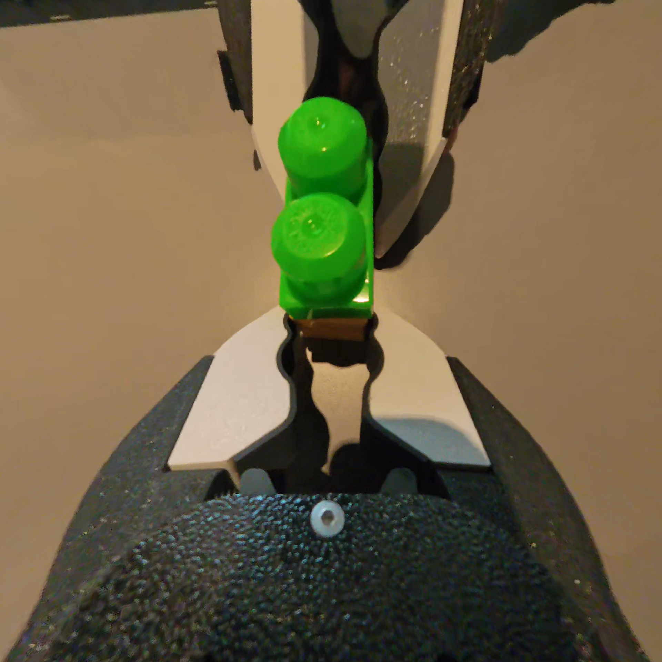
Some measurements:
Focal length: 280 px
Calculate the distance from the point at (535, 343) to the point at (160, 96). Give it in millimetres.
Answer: 281 mm
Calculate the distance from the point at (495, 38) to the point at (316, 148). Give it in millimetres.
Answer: 206 mm
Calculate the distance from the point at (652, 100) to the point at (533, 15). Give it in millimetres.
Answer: 93 mm
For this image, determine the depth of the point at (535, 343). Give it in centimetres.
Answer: 13.9 cm
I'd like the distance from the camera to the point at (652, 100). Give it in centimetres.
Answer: 16.3 cm
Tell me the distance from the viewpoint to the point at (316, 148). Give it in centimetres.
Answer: 7.8 cm
